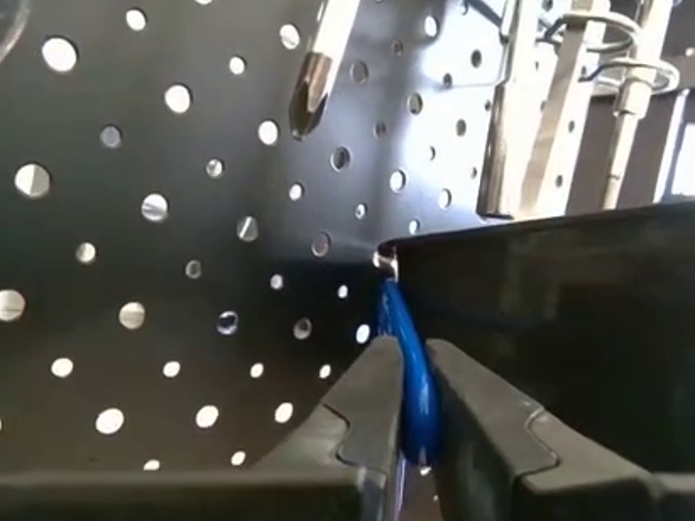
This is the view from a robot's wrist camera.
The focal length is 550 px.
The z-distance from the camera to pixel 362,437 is 0.065 m.
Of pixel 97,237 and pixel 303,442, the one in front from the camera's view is pixel 303,442.
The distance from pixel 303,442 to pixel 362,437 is 0.007 m.
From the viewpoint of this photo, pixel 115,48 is 0.190 m away.
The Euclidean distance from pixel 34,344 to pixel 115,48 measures 0.106 m.
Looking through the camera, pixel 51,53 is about 0.177 m away.
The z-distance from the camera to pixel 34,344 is 0.188 m.
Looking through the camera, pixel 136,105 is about 0.197 m away.
